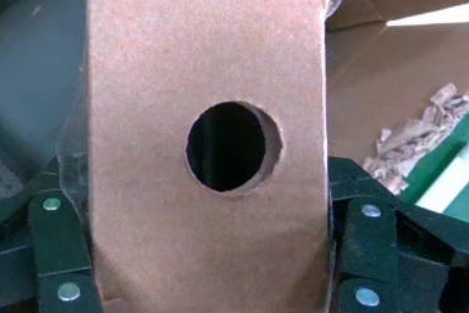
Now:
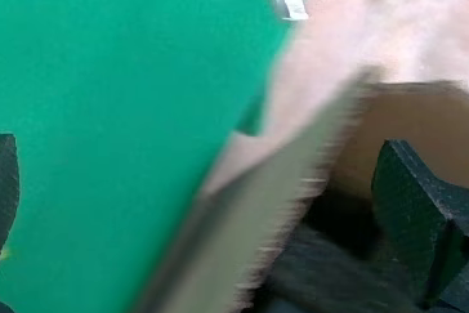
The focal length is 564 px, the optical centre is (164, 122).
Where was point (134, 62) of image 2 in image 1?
out of view
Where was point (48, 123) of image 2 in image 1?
out of view
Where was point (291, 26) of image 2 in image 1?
out of view
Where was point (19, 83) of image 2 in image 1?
out of view
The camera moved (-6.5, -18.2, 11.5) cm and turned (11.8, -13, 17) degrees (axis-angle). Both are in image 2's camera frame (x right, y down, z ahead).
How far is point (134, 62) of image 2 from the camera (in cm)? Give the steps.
Same point in image 1: out of view, so can't triangulate
Depth by eye ≈ 44.6 cm
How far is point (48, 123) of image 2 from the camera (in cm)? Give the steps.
Same point in image 1: out of view, so can't triangulate
Depth by eye ≈ 43.7 cm
